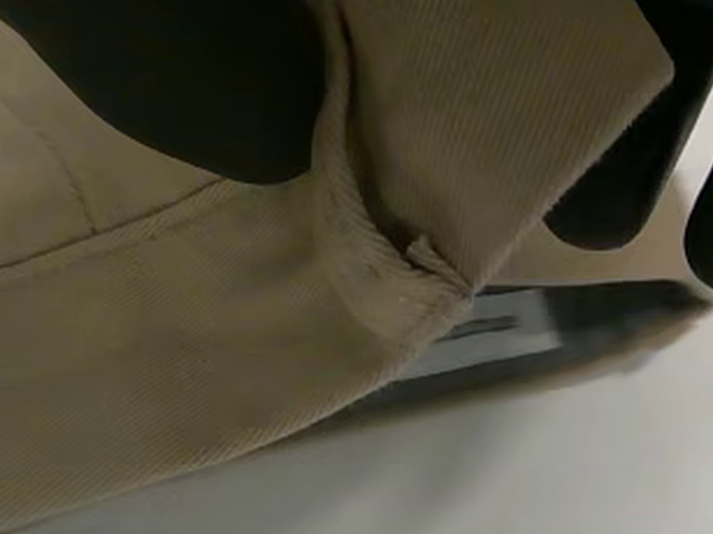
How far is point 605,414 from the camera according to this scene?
334 millimetres

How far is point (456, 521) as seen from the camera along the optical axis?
30.5 cm

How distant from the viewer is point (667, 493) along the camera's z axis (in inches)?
12.99

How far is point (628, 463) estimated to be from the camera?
1.084 feet

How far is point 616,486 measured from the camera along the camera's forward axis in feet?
1.072

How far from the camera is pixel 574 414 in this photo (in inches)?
13.00

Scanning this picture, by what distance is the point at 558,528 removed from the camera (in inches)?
12.39

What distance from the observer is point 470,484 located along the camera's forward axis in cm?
31.0

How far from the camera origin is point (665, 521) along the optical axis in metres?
0.325
